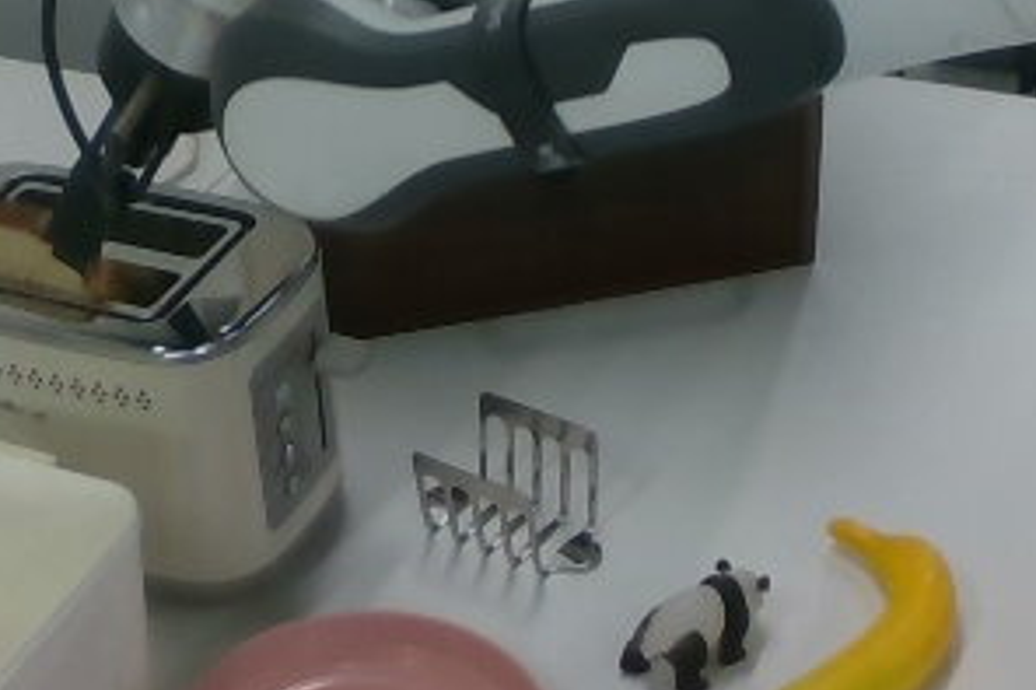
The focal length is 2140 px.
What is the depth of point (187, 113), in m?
0.988
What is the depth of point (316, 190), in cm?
81.6
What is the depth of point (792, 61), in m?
0.714
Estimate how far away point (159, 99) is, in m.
0.982
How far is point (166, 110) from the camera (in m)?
0.986
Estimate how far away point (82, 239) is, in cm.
102.8
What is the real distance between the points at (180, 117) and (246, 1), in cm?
9.8
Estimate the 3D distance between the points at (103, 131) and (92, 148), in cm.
1.0
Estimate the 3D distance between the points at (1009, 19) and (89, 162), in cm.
44.5
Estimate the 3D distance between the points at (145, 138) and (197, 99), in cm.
4.1
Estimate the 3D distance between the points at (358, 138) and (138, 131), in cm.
23.3
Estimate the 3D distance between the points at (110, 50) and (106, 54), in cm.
0.7
